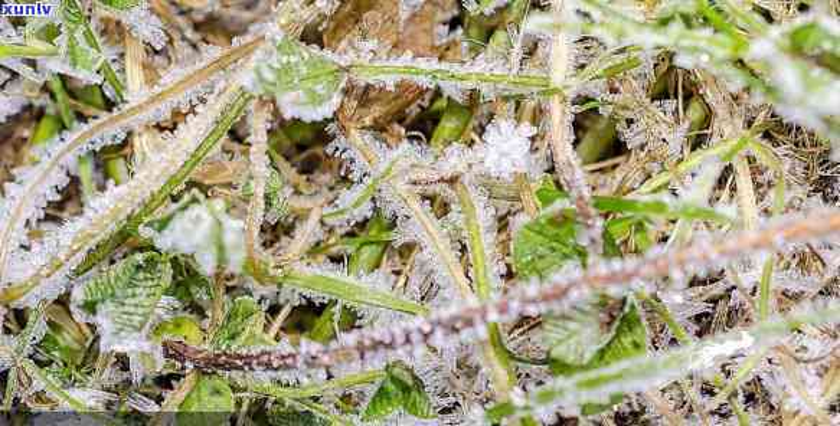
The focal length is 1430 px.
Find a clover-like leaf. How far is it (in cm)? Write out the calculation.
Pixel: (124, 301)
Edge pixels: (101, 344), (159, 255)
Size in pixels = sqrt((159 - 101)^2 + (344 - 255)^2) = 106 px
Actual size ≈ 1.4 cm
Distance = focal length * actual size / size in pixels = 1430 * 1.4 / 106 = 18.9 cm
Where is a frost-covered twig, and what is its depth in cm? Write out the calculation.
Pixel: (257, 177)
Edge pixels: (252, 261), (262, 102)
Size in pixels = sqrt((262 - 252)^2 + (261 - 102)^2) = 159 px
Actual size ≈ 2.2 cm
Distance = focal length * actual size / size in pixels = 1430 * 2.2 / 159 = 19.8 cm
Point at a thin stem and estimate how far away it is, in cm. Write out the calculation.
Pixel: (484, 294)
Edge pixels: (461, 182), (507, 397)
Size in pixels = sqrt((507 - 461)^2 + (397 - 182)^2) = 220 px
Actual size ≈ 2.9 cm
Distance = focal length * actual size / size in pixels = 1430 * 2.9 / 220 = 18.9 cm
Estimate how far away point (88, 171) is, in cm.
22.4
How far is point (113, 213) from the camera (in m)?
0.20
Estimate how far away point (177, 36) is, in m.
0.23
